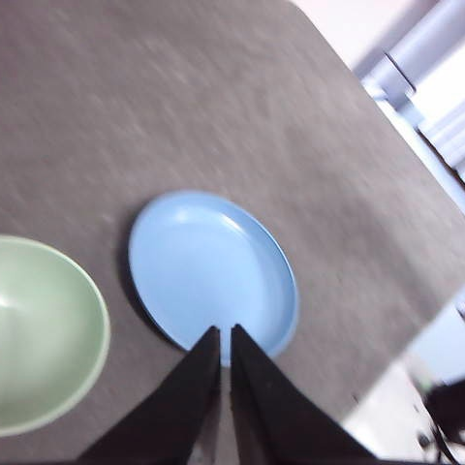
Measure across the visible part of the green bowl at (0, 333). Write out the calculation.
Real span ≈ 13.7 cm
Edge pixels: (9, 236), (9, 435)
Span in the image = 435 - 236 = 199 px
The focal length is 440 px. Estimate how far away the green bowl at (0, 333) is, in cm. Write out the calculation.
Depth = focal length × real span / span in the image = 440 × 13.7 / 199 = 30.3 cm
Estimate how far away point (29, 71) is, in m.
0.504
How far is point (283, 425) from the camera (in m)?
0.074
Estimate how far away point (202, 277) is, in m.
0.472
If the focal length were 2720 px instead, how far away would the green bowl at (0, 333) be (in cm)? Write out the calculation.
Depth = focal length × real span / span in the image = 2720 × 13.7 / 199 = 187.3 cm
